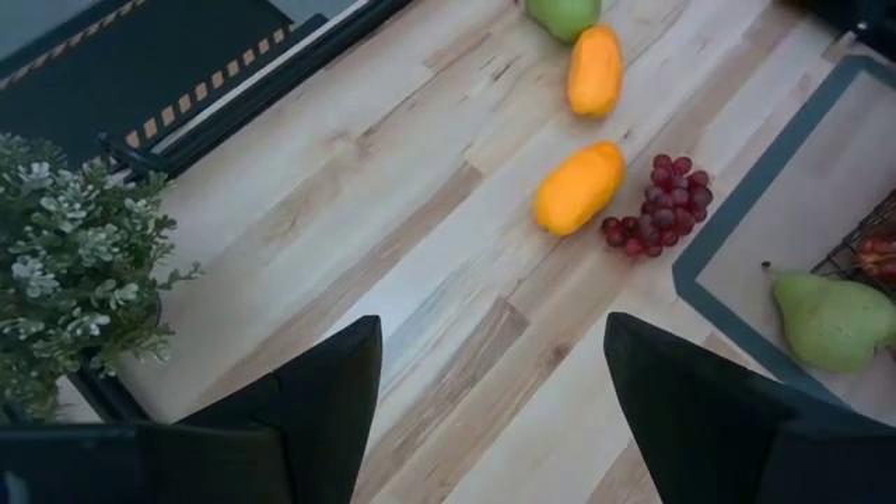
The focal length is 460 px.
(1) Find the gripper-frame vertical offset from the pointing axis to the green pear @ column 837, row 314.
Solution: Down by 11.5 centimetres.
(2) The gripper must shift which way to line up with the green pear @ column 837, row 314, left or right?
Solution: Right.
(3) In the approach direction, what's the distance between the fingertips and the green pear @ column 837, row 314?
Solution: 23.6 centimetres.
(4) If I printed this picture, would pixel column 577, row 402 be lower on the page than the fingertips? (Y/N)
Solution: Y.
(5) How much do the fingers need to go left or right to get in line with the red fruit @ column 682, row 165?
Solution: Right by 21.7 centimetres.
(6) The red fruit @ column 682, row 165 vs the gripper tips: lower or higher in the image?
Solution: Higher.
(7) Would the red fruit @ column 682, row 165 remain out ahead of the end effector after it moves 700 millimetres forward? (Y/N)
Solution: N.
